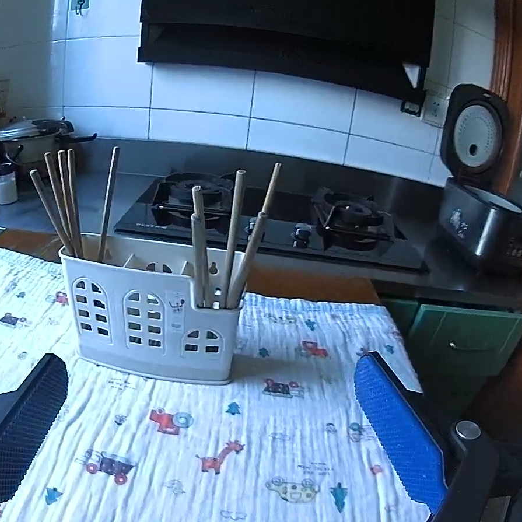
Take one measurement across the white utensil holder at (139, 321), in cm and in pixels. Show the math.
Physical span ≈ 15.7 cm
Edges: (138, 374), (155, 240)
Span in pixels = √((155 - 138)² + (374 - 240)²) = 135 px
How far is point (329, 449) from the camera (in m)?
0.32
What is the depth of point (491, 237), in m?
0.71
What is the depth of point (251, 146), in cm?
113.9
